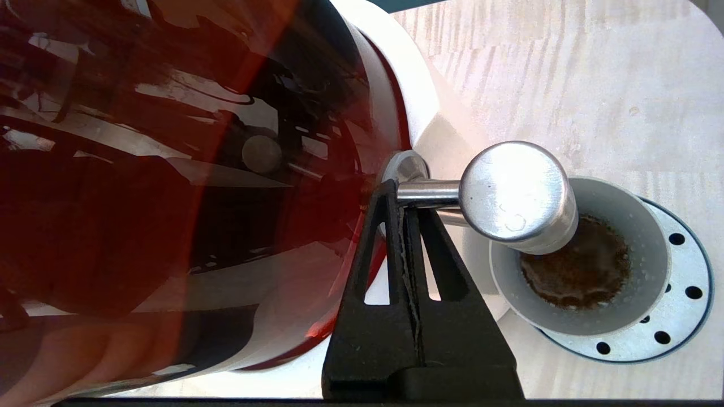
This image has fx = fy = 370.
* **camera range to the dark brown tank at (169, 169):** 8.6 cm.
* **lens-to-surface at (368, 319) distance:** 8.2 cm.
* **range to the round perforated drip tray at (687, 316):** 23.8 cm.
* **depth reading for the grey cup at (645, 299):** 16.9 cm.
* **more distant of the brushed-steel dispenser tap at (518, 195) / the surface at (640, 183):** The surface at (640, 183).
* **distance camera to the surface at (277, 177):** 10.7 cm.
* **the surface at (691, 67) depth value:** 30.7 cm.
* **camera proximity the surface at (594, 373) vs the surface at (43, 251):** The surface at (43, 251).
